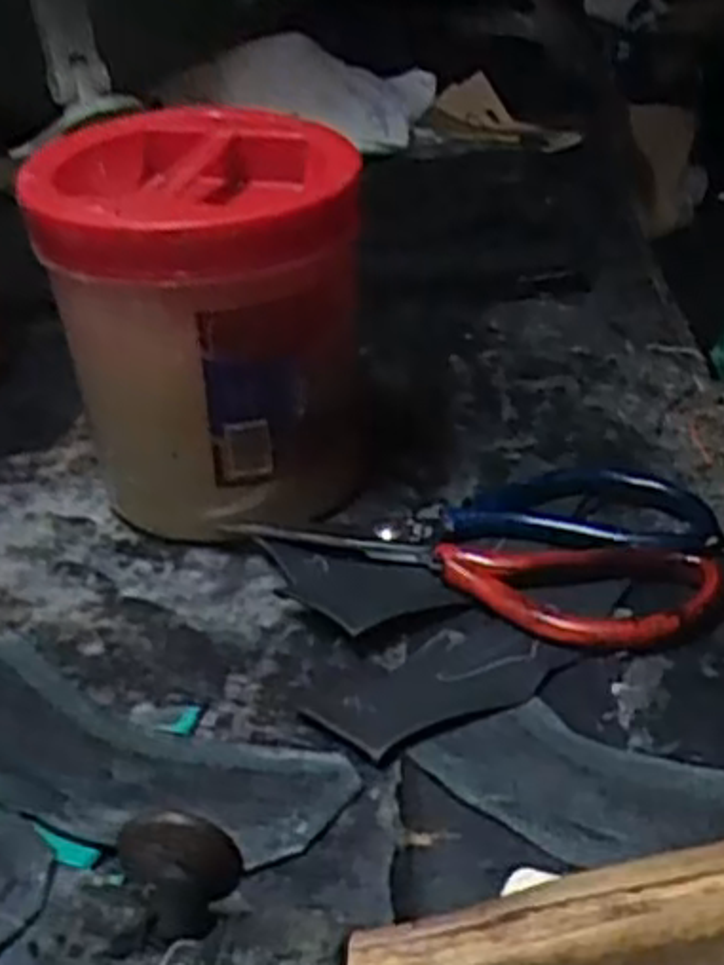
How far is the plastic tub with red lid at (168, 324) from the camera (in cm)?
45.4
